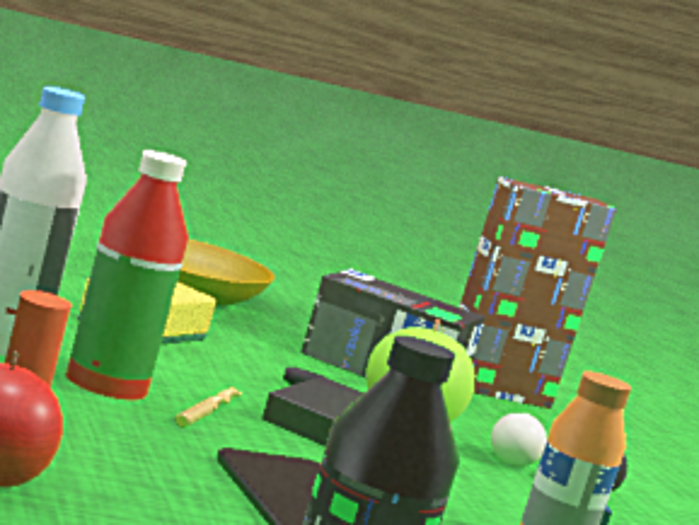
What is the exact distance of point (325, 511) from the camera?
0.741 meters

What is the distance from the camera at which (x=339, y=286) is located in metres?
1.307

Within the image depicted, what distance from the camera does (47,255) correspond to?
1.069 meters

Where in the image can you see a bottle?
[30, 221]

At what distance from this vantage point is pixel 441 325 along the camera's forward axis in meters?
1.277

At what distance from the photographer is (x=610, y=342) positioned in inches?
69.21

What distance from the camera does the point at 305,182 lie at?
2.329 metres
